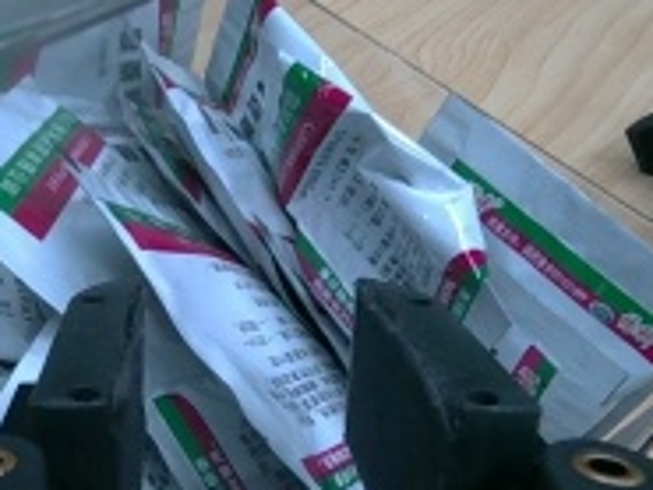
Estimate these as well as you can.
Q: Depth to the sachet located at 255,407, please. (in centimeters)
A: 12.4cm
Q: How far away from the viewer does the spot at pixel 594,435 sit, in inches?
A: 6.3in
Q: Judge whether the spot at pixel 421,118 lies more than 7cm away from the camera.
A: yep
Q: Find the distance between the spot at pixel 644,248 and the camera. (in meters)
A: 0.157m
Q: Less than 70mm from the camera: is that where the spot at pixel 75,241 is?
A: nope
